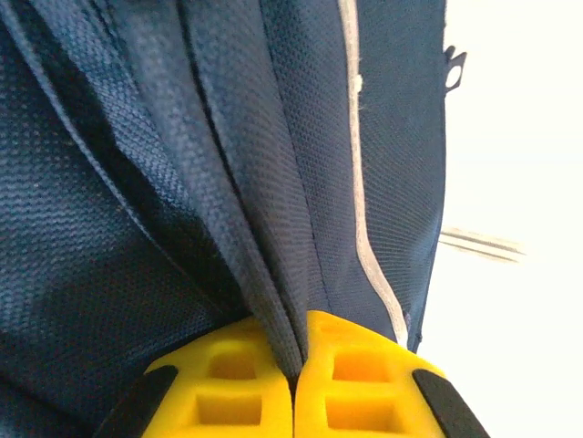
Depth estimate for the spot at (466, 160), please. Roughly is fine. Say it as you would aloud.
fifty-seven centimetres

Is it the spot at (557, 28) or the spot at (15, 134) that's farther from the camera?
the spot at (557, 28)

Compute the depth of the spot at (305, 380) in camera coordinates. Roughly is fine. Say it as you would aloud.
six centimetres

